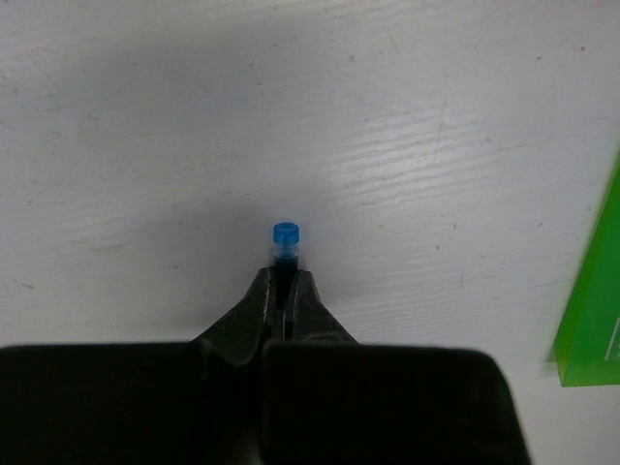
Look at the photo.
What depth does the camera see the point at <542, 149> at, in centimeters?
13
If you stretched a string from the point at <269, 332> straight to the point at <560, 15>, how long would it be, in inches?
5
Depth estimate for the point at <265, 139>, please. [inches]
5
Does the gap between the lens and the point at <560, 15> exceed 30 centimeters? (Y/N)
N.
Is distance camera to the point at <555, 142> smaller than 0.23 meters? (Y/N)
Y.
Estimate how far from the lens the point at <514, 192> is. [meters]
0.14
